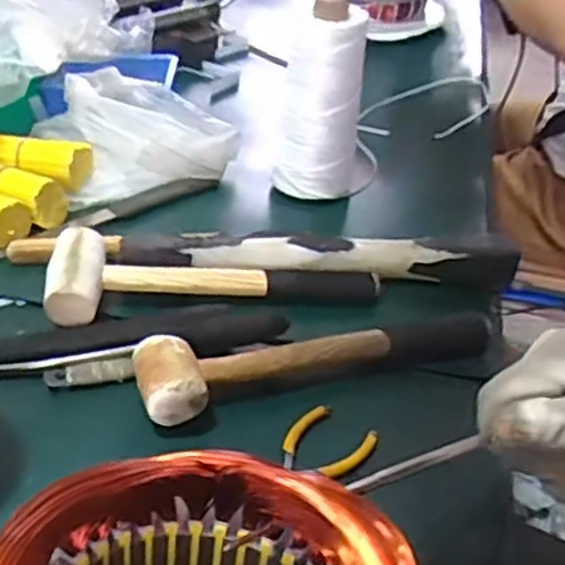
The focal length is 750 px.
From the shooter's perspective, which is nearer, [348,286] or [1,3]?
[348,286]

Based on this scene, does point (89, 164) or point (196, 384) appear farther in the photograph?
point (89, 164)

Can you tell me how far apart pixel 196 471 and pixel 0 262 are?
45.4 centimetres

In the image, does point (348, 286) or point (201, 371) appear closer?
point (201, 371)

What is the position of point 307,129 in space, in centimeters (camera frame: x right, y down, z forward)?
(1.9, -13.5, 72.4)

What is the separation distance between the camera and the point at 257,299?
2.000ft

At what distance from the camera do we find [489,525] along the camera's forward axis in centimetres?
46.0

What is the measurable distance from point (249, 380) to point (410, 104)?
0.570 meters

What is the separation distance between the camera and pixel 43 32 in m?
0.778

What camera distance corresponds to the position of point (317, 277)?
62.7 centimetres

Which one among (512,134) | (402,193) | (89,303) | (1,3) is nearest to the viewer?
(89,303)

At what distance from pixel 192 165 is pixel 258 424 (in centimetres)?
32.0

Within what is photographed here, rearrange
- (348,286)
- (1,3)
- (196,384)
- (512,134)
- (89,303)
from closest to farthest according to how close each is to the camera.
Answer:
(196,384) < (89,303) < (348,286) < (1,3) < (512,134)

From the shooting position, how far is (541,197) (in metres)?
1.206

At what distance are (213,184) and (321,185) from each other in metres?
0.107

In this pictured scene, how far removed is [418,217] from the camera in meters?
0.843

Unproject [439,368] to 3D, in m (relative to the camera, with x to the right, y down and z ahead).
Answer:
(0.113, 0.066, 0.572)

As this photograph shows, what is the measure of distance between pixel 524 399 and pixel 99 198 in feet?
1.571

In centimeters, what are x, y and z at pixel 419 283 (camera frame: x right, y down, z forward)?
(11.0, 0.5, 65.2)

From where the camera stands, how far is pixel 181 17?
108.4cm

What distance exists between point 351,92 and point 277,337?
0.259 meters

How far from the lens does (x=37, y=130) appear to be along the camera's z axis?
793 mm

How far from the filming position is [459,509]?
463mm
